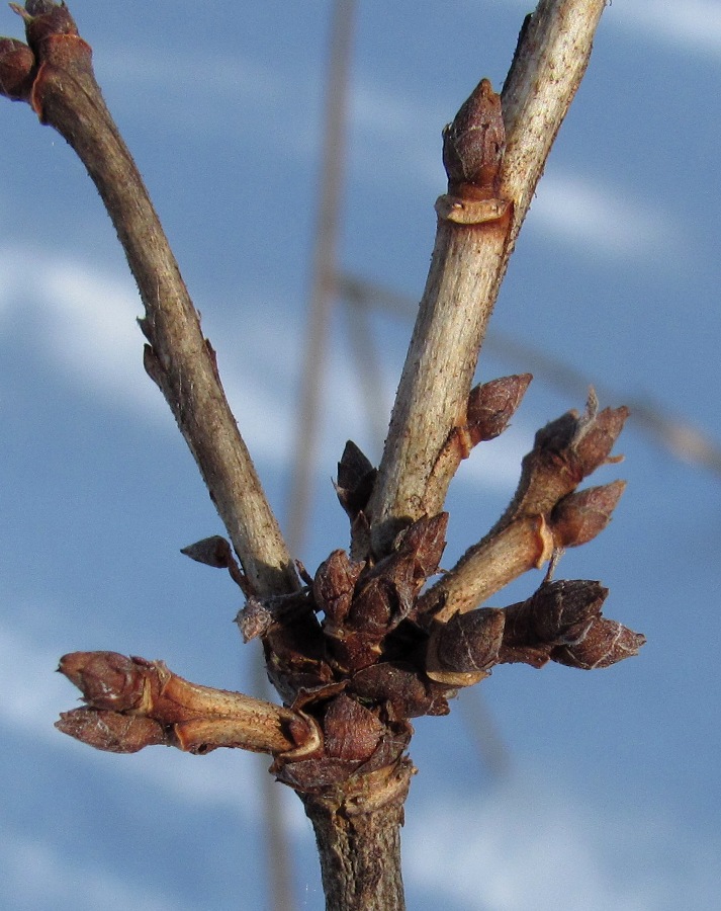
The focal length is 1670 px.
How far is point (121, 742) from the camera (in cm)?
6.7
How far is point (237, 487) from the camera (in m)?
0.074
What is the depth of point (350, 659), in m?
0.073
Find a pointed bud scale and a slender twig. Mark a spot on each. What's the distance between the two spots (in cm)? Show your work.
Pointed bud scale: at (475, 144), depth ≈ 6.9 cm
Slender twig: at (163, 303), depth ≈ 7.3 cm
Gap in the image plane ≈ 1.5 cm
Depth gap = 7.3 - 6.9 = 0.4 cm
Straight-line distance = sqrt(gap in the image plane^2 + depth gap^2) = sqrt(1.5^2 + 0.4^2) = 1.6 cm
